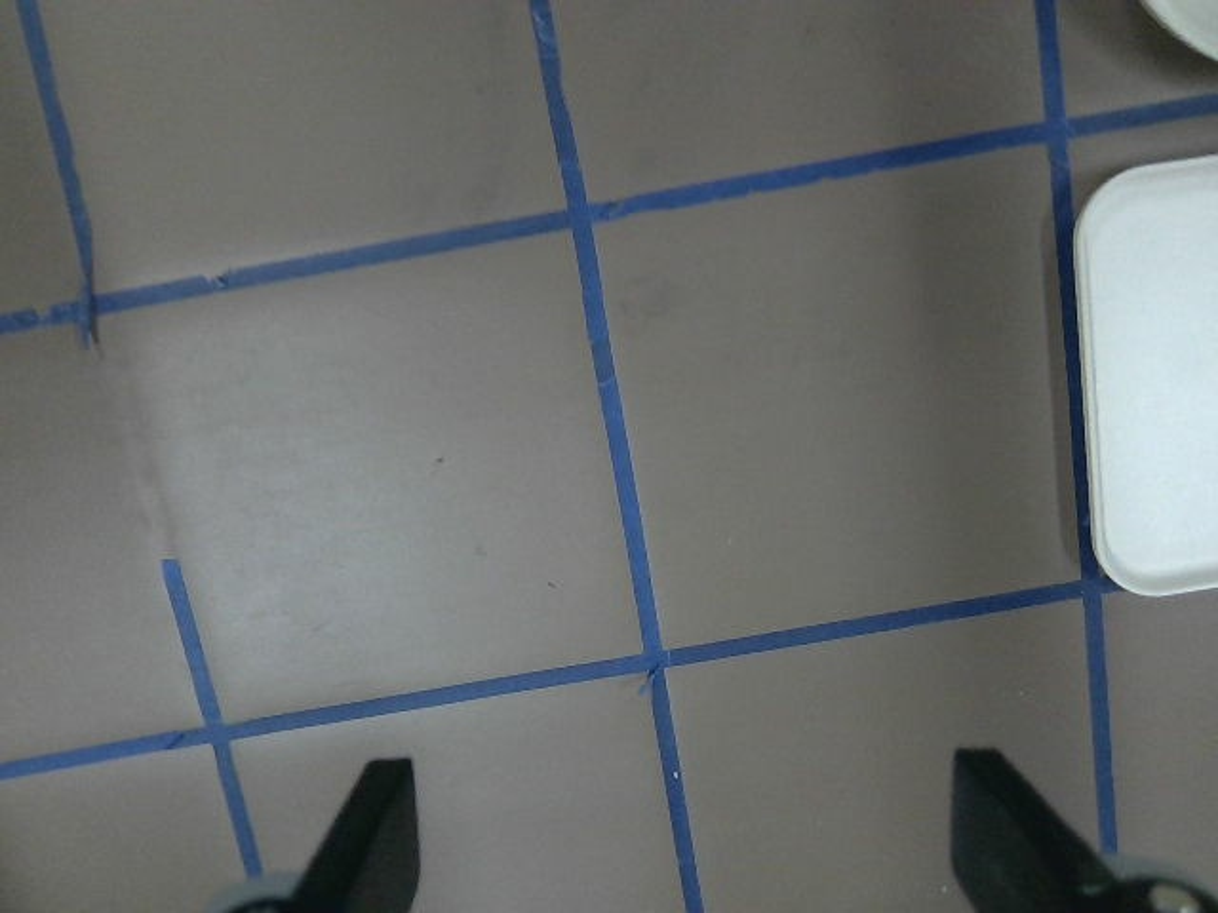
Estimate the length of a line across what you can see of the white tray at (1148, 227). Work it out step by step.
Real span ≈ 22.2 cm
Edges: (1146, 168), (1146, 594)
Apparent span = 594 - 168 = 426 px
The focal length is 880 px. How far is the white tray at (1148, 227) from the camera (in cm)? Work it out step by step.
Depth = focal length × real span / apparent span = 880 × 22.2 / 426 = 45.9 cm
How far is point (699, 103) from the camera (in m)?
0.431
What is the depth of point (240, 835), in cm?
50.1
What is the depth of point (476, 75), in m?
0.428
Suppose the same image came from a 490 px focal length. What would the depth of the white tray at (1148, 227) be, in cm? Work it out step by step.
Depth = focal length × real span / apparent span = 490 × 22.2 / 426 = 25.5 cm
